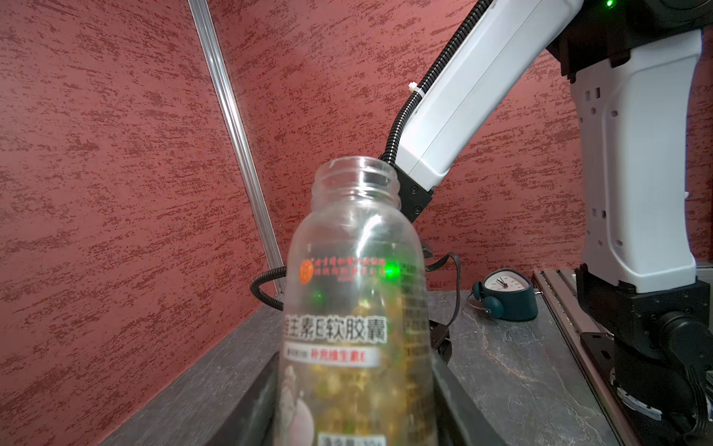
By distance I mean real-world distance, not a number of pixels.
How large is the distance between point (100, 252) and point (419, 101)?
597mm

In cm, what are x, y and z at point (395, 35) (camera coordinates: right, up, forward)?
(9.4, 39.0, 56.3)

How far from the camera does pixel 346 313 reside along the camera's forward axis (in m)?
0.068

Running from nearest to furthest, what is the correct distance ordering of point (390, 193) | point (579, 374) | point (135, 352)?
point (390, 193), point (579, 374), point (135, 352)

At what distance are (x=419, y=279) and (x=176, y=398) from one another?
605mm

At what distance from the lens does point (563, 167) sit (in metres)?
0.509

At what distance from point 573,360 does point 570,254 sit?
0.276 m

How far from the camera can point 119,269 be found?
48.3 centimetres

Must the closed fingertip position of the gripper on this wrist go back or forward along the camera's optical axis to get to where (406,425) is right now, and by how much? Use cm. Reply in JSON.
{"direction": "back", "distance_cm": 3.0}

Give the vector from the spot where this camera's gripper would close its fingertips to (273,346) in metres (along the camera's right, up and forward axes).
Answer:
(-0.177, -0.207, 0.461)

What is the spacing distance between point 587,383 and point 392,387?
41.3 centimetres

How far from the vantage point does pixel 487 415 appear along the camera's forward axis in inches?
12.25

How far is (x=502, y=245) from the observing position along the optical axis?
1.931 feet

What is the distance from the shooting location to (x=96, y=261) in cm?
45.6

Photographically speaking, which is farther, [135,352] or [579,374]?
[135,352]

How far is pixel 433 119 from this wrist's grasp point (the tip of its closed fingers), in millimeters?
191

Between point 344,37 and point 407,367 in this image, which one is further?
point 344,37

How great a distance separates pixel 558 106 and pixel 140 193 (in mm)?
866

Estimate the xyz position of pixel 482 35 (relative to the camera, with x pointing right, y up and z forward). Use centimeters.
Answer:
(10.2, 13.8, 19.9)

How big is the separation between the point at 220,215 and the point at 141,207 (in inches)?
7.26

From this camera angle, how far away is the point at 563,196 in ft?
1.710

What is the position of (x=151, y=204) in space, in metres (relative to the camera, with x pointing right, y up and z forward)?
(-0.441, 0.034, 0.547)

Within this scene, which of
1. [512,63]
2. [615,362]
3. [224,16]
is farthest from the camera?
[224,16]

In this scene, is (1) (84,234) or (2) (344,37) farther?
(2) (344,37)

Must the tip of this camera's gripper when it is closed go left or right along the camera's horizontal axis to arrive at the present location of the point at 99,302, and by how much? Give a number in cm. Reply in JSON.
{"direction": "left", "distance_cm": 46.0}

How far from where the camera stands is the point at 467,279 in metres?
0.639

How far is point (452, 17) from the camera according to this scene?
1.693 ft
